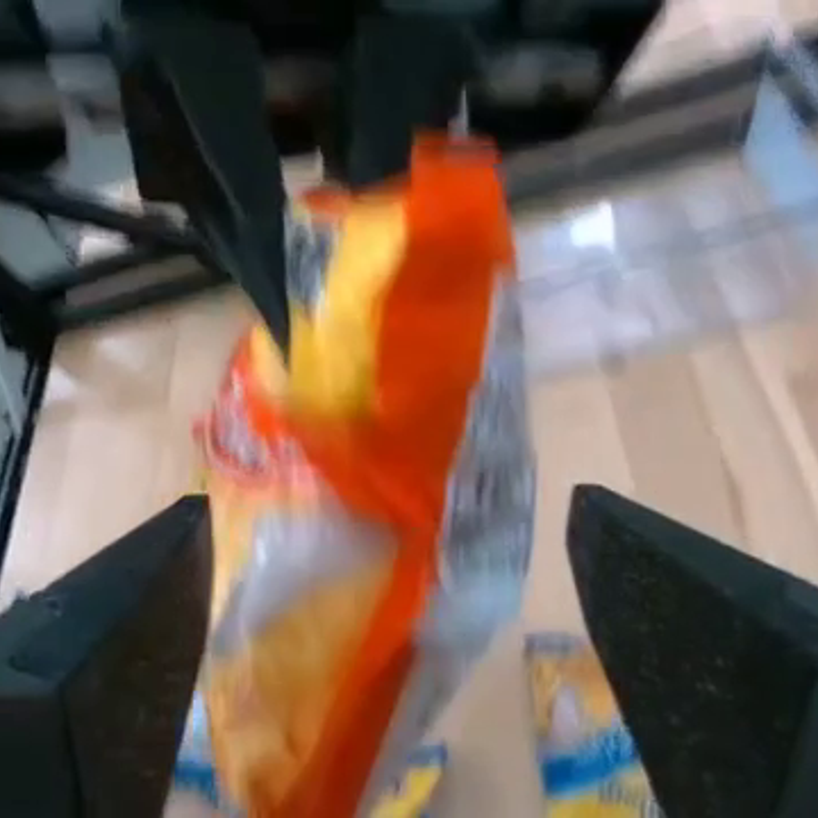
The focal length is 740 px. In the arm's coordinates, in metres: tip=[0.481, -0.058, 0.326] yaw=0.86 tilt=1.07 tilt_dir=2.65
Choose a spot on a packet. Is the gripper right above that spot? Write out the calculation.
Packet: at (366, 455)
Going straight down, the gripper lands at: (390, 533)
Error right in the picture: about 0.002 m
Error up in the picture: about 0.004 m
Picture right, in the arm's axes = (cos(yaw), sin(yaw)) = (cos(0.86), sin(0.86)) = (0.652, 0.758)
Picture up, in the arm's axes = (-sin(yaw), cos(yaw)) = (-0.758, 0.652)
Move = error right * picture right + error up * picture up = 0.002 * (0.652, 0.758) + 0.004 * (-0.758, 0.652) = (-0.002, 0.004) m
New position = tip + move = (0.481, -0.058) + (-0.002, 0.004) = (0.479, -0.054) m
Length of the move = sqrt((-0.002)^2 + 0.004^2) = 0.004 m
Lined up (within 0.02 m)? 0.004 < 0.02, so yes
